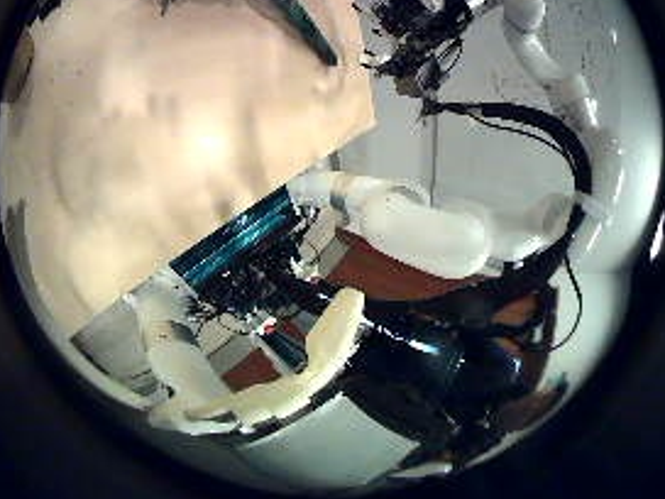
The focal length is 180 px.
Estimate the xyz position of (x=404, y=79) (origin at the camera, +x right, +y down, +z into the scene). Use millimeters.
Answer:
(104, -213, 164)

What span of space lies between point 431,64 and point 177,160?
1.292 feet

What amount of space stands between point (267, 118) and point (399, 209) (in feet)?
0.954

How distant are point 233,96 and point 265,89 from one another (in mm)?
69

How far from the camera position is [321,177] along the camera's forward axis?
1.332 ft

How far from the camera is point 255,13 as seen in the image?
0.407 ft

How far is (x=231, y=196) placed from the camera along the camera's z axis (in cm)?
30.7

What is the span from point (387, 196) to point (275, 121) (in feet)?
0.859

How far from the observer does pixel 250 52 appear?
0.577ft

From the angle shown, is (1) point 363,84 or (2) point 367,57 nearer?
(2) point 367,57

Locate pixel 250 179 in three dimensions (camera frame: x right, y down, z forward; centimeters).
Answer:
(-15.8, -12.1, 32.0)

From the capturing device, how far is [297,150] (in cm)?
36.8

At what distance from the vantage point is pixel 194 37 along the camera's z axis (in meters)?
0.103

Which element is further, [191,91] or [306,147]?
[306,147]

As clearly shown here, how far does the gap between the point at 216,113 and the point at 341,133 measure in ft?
1.160

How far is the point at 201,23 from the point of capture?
0.298 feet

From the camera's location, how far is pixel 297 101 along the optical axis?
302 mm

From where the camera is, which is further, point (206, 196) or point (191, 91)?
point (206, 196)

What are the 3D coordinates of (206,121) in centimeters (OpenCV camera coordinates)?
(-20.5, -17.6, 20.5)

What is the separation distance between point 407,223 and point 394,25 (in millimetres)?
312

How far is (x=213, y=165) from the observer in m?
0.254
